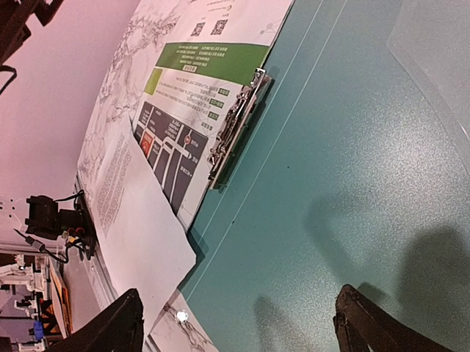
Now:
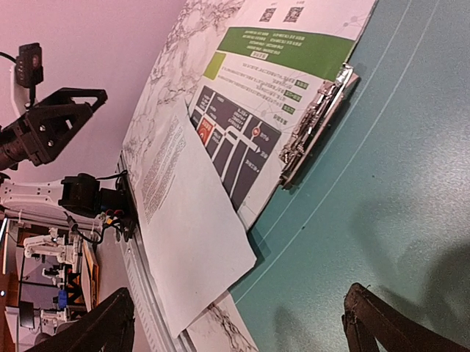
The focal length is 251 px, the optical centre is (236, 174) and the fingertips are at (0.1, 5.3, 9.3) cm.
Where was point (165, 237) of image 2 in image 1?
[121, 248]
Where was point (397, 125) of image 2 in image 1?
[306, 118]
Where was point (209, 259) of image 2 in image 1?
[159, 263]
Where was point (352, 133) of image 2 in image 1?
[268, 131]
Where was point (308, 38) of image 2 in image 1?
[230, 48]
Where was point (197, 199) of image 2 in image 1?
[144, 208]
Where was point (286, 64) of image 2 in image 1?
[211, 75]
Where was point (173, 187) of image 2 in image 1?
[123, 200]
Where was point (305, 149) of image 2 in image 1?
[227, 149]
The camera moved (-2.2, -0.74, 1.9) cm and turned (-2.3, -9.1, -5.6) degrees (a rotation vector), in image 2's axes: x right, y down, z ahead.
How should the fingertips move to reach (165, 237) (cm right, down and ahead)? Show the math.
Same point in image 1: (121, 248)
Lens distortion: too large to triangulate
Depth ≈ 32.1 cm
Right of the camera ≈ -9.5 cm
Down from the camera ≈ 8.4 cm
From the fingertips = (right, down, depth) − fingertips = (-9.5, 8.4, 32.1) − (0.1, 5.3, 9.3) = (-9.6, 3.1, 22.8) cm
Would closing now pinch that exact spot? no
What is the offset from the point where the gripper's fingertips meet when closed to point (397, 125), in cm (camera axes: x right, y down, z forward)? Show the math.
Same point in image 1: (306, 118)
Lens distortion: too large to triangulate
Depth ≈ 12.4 cm
Right of the camera ≈ 9.5 cm
Down from the camera ≈ -2.9 cm
From the fingertips = (right, down, depth) − fingertips = (9.5, -2.9, 12.4) − (0.1, 5.3, 9.3) = (9.4, -8.2, 3.1) cm
Would closing now pinch that exact spot? no
